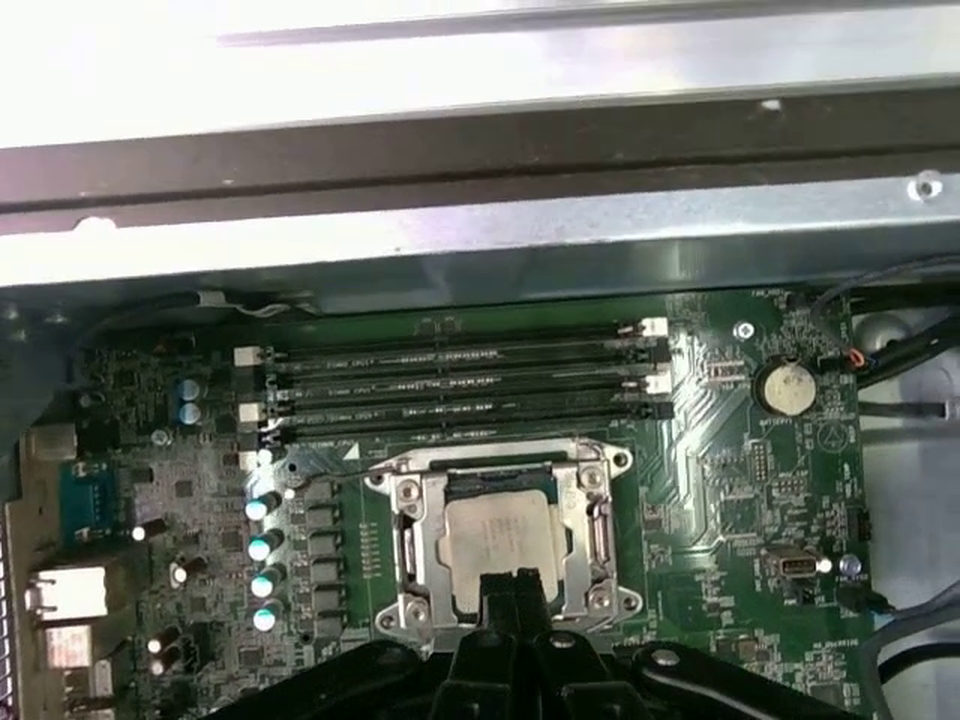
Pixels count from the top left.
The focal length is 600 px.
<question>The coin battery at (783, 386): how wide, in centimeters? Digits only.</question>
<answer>2</answer>
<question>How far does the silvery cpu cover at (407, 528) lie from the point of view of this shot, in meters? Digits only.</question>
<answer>0.22</answer>
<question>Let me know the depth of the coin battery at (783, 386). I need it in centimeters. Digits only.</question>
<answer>23</answer>
